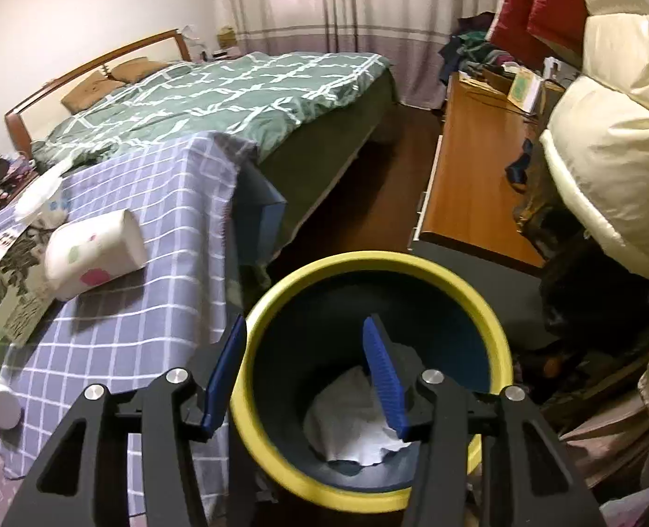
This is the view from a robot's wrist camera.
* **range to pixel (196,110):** 100.4 centimetres
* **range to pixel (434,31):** 177.2 centimetres
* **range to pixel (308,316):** 29.9 centimetres
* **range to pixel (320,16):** 203.8 centimetres
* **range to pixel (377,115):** 155.1 centimetres
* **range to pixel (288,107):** 85.7 centimetres
